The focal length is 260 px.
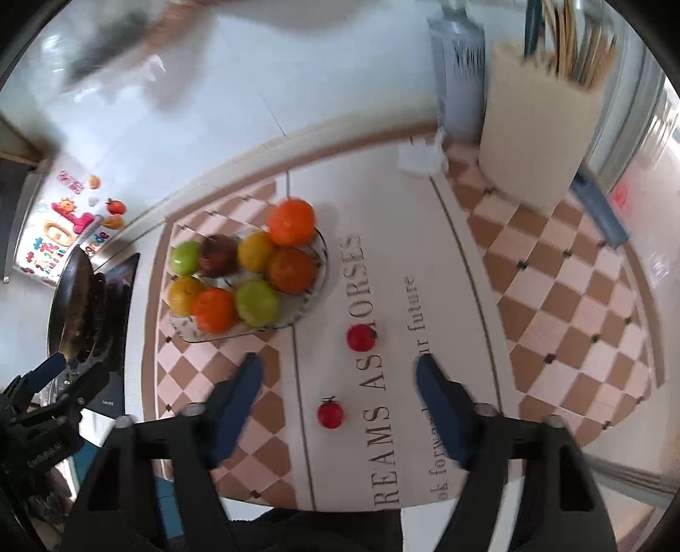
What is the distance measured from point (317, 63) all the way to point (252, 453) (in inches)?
22.11

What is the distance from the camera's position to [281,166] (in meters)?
0.450

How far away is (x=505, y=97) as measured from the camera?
188 mm

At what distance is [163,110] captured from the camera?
288 millimetres

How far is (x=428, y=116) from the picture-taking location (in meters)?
0.383

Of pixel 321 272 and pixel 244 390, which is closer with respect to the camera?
pixel 244 390

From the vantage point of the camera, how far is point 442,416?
0.079m

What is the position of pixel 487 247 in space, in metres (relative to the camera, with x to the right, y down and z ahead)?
(0.189, -0.052, 0.292)

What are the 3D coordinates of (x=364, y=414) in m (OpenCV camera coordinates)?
(0.029, 0.140, 0.267)

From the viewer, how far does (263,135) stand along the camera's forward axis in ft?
1.318

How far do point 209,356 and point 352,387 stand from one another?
0.220 meters

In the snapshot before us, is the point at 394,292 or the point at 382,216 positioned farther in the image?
the point at 382,216

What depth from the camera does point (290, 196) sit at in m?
0.414

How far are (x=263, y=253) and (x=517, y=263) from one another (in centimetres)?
32.2

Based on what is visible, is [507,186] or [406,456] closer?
[406,456]

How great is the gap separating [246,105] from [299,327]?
0.364m

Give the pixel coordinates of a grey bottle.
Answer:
(459, 68)

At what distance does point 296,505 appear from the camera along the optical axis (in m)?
0.241
